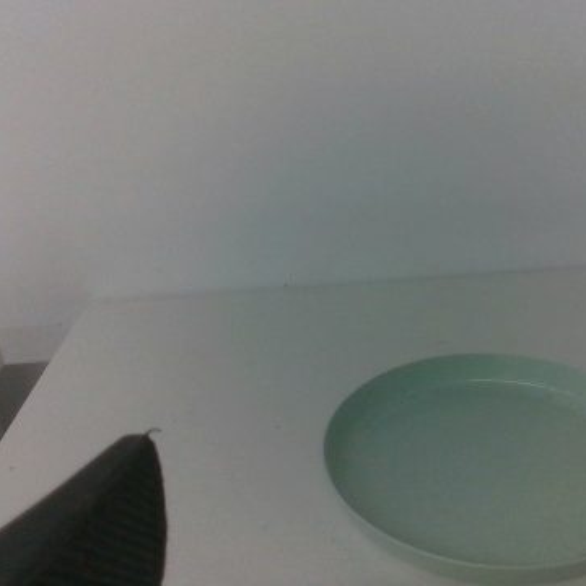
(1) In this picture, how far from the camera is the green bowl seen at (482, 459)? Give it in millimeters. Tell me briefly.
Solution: In this image, the depth of the green bowl seen at (482, 459) is roughly 415 millimetres.
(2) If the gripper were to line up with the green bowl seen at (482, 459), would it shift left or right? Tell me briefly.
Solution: Compared with the jaws, the green bowl seen at (482, 459) is off to the right.
